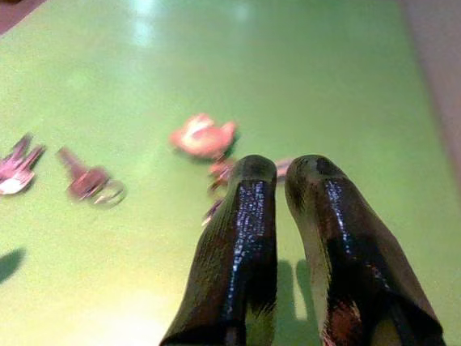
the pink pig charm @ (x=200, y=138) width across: 0.042m
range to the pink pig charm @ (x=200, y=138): 0.246m
